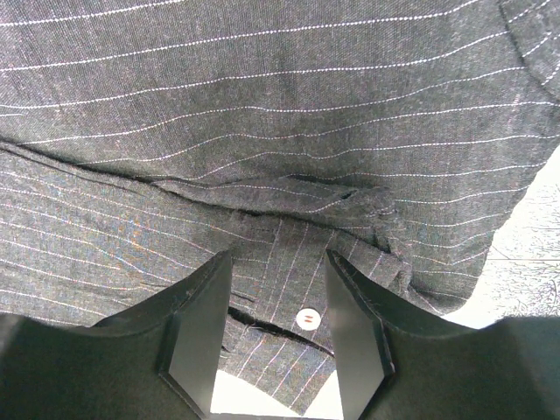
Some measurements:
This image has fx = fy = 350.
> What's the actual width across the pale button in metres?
0.012 m.
